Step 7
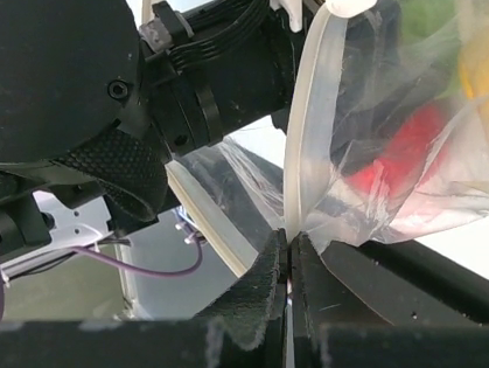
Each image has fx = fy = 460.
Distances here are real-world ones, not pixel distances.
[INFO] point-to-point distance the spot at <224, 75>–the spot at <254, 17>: 2.7 cm.
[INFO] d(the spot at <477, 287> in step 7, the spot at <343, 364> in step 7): 35.6 cm.
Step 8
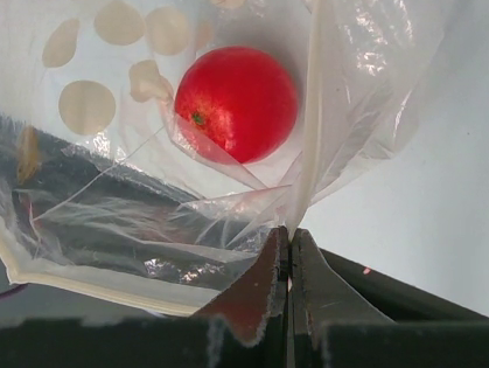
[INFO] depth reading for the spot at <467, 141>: 26.8 cm.
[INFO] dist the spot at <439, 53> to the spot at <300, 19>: 10.4 cm.
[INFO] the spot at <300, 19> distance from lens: 31.7 cm.
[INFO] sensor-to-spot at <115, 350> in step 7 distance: 3.3 cm.
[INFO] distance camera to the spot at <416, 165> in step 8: 29.3 cm.
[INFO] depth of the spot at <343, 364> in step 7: 3.1 cm.
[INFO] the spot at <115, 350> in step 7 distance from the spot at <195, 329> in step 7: 0.6 cm.
